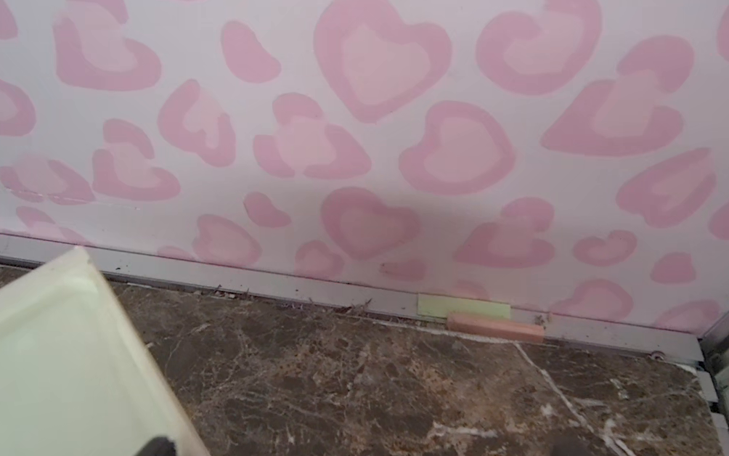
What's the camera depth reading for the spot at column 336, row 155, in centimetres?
31.8
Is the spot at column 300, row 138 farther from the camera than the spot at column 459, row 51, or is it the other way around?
spot at column 300, row 138
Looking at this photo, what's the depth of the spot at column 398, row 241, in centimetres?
37.1
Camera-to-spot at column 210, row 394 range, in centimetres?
33.8
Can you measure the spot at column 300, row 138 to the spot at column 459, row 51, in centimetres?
11.3
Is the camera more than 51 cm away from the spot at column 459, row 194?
nope
